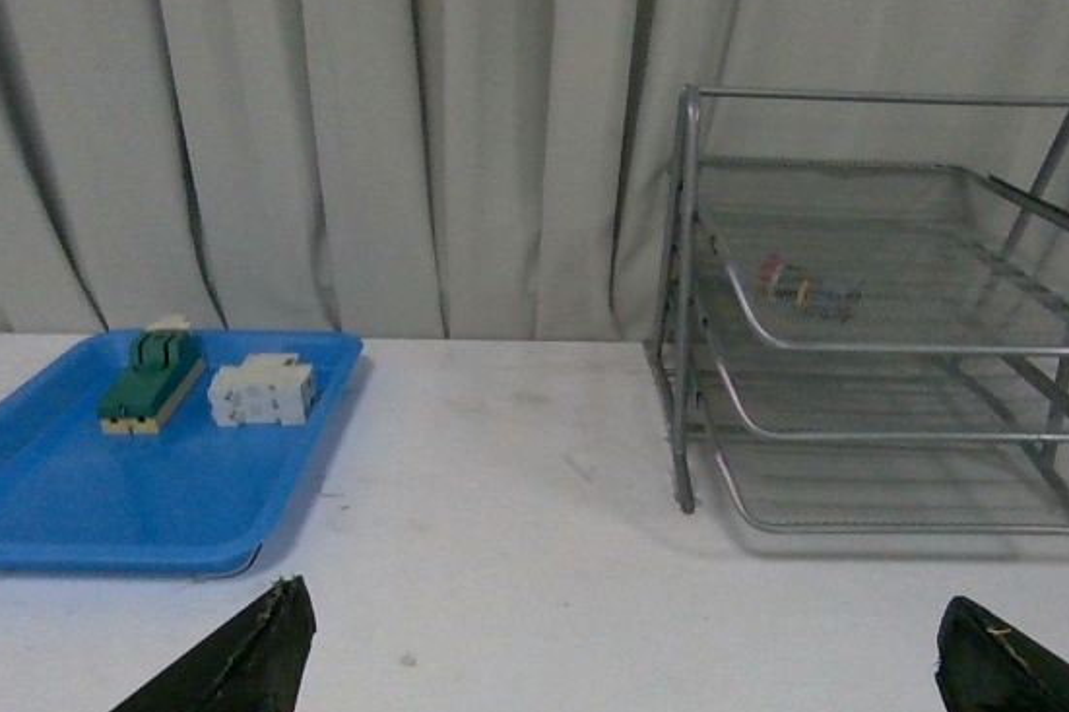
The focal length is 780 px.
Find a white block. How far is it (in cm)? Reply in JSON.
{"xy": [262, 390], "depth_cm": 60.1}
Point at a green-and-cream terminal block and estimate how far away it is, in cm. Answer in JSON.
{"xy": [152, 381], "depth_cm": 63.0}
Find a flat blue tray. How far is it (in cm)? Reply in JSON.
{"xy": [57, 482], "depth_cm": 55.7}
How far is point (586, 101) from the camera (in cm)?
61.4
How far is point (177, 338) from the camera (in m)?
0.66
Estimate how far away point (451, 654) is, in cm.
42.4
